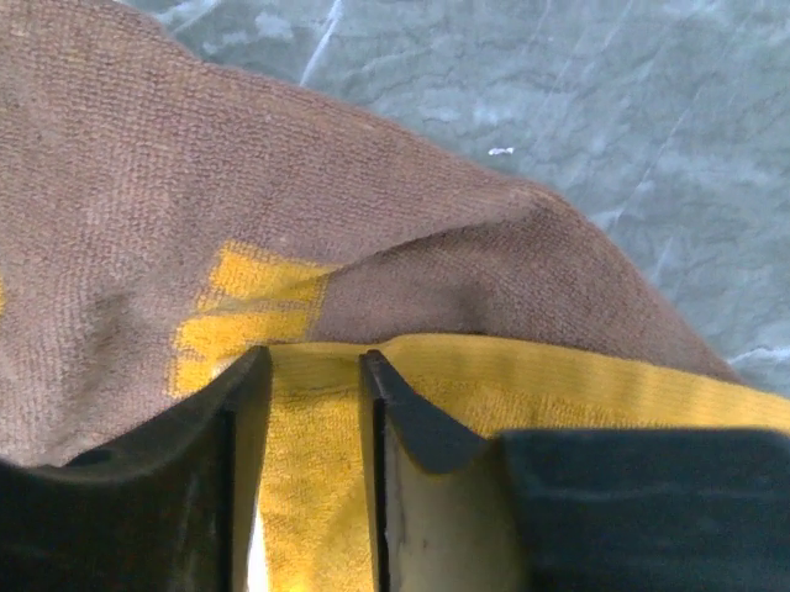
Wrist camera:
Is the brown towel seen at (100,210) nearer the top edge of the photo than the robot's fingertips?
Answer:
yes
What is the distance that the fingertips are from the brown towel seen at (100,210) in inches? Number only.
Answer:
2.6
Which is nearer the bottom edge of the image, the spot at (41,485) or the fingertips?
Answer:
the spot at (41,485)
